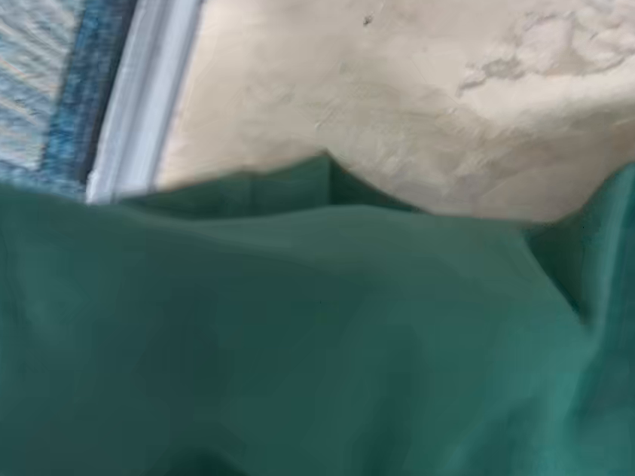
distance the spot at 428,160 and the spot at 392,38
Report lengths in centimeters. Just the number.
3.9
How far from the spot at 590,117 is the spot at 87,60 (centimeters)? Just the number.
19.9
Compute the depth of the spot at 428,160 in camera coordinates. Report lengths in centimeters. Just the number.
15.7
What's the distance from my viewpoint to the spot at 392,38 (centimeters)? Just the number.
16.4
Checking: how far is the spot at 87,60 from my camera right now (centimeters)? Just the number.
22.3
